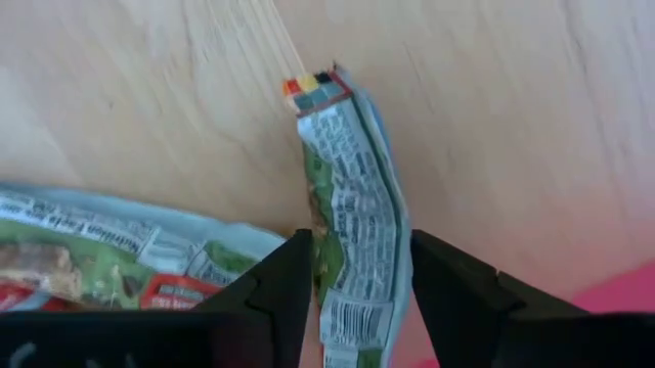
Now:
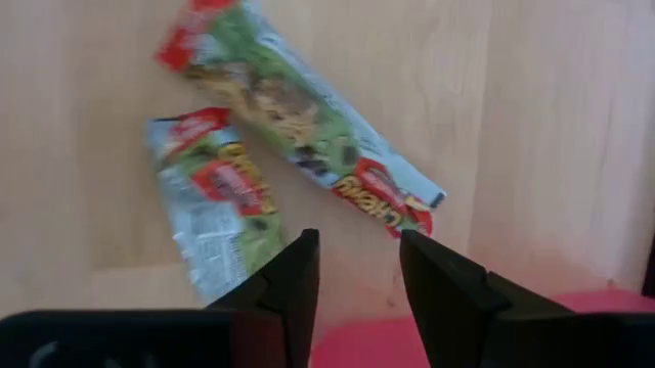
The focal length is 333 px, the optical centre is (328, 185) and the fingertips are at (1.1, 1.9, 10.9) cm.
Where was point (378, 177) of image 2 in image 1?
[170, 297]
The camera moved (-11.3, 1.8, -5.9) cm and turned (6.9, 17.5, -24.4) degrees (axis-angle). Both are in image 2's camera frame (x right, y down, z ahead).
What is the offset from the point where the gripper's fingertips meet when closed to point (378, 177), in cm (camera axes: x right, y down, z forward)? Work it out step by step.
Match in image 1: (170, 297)
Lens distortion: small
Without the rotation = (170, 297) rotated by (-6.9, -17.5, 24.4) degrees = (-47, 253)
Parallax in x = -47 - 378 = -425 px
Pixels from centre = -47 - 328 = -375 px
Depth = (focal length × move right - pixels from centre × move ahead) / parallax = (333 × (-11.3) - (-375) × (-5.9)) / (-425) = (-3762.9 - 2212.5) / (-425) = -5975.4 / (-425) = 14.1 cm
Right of the camera = (x - centre x) × depth / focal length = (378 - 328) × 14.1 / 333 = 2.1 cm
Down from the camera = (y - centre y) × depth / focal length = (177 - 185) × 14.1 / 333 = -0.3 cm
Offset = (right, down, depth) - fingertips = (2.1, -0.3, 14.1) - (1.1, 1.9, 10.9) = (1.0, -2.2, 3.2) cm
Would the fingertips close on that exact spot? no
